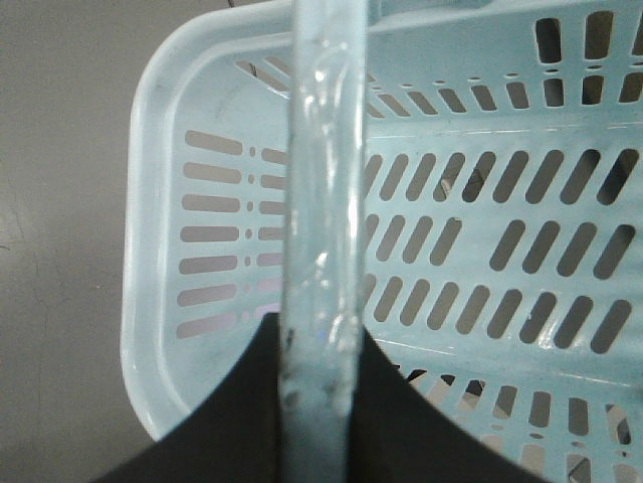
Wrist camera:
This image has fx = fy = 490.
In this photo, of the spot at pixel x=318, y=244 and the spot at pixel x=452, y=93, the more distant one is the spot at pixel x=452, y=93.
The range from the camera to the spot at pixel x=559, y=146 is 0.28 meters.
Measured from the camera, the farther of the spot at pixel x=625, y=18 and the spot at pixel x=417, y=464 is the spot at pixel x=625, y=18.
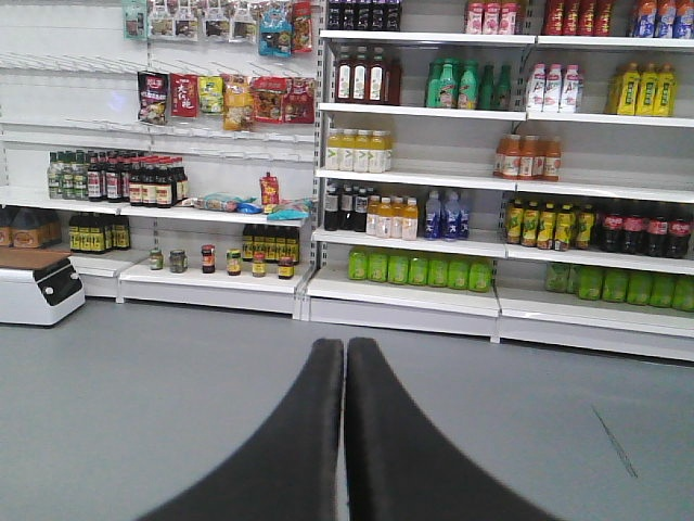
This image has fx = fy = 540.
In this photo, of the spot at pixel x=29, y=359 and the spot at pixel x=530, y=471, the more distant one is the spot at pixel x=29, y=359.
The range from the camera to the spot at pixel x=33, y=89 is 2.89 meters.
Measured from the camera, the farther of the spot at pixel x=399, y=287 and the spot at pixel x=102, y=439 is the spot at pixel x=399, y=287.
